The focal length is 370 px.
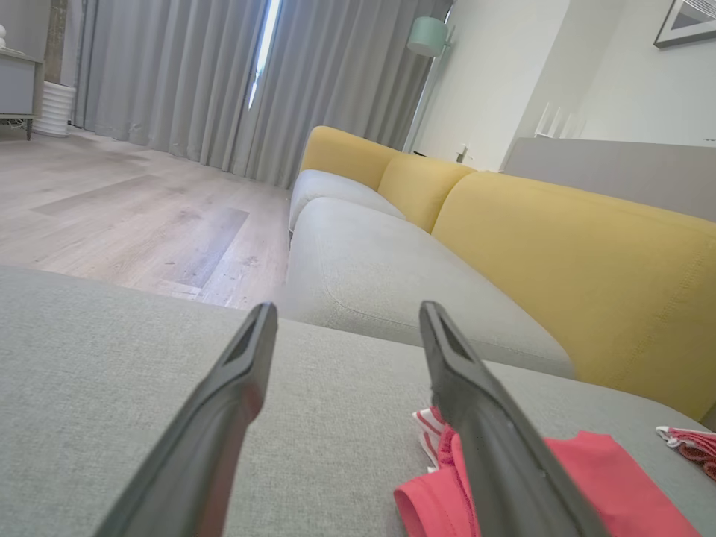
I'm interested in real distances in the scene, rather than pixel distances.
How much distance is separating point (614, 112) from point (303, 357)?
1.93m

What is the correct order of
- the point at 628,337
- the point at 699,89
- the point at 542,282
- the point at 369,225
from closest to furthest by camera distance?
the point at 628,337 → the point at 542,282 → the point at 369,225 → the point at 699,89

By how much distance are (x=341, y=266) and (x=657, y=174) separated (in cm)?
101.4

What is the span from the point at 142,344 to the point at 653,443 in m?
0.55

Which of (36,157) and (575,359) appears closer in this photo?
(575,359)

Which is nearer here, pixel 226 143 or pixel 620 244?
pixel 620 244

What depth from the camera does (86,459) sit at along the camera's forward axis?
182mm

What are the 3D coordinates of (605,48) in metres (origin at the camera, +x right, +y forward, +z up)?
(1.188, 1.782, 1.059)

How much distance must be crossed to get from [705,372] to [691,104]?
1.13 meters

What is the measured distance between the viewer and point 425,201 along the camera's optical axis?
184.9cm

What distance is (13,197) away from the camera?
4.418ft

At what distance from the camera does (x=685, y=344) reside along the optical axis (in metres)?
0.68

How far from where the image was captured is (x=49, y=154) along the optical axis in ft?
6.81

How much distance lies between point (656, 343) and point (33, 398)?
900 mm

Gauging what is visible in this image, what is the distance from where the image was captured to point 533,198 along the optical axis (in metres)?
1.14

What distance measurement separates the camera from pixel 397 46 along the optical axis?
11.120ft

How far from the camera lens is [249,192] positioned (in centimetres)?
283.9

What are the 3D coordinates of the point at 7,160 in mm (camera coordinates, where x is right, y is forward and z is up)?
(-1753, 1716, 544)

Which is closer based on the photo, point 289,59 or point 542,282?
point 542,282

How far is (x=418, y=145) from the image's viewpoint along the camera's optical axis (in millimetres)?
3220

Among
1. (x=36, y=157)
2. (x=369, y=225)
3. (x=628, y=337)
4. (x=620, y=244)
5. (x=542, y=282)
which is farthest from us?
(x=36, y=157)

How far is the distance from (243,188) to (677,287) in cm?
282.1

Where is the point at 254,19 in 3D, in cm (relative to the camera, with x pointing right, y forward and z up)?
(-88.5, 312.1, 213.6)
